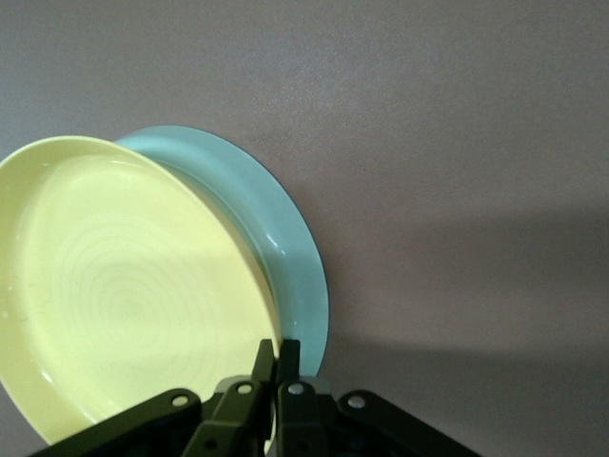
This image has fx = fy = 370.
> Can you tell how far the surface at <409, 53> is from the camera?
14.3 centimeters
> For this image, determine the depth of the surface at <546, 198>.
13.5 centimeters
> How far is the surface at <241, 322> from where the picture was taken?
17.1 centimeters
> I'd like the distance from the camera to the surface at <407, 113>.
14.7 centimeters
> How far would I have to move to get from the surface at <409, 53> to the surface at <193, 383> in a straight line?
18.4 centimeters
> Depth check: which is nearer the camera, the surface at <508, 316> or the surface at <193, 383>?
the surface at <508, 316>
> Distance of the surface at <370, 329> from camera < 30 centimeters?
yep
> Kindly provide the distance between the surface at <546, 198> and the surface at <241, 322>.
13.6 centimeters
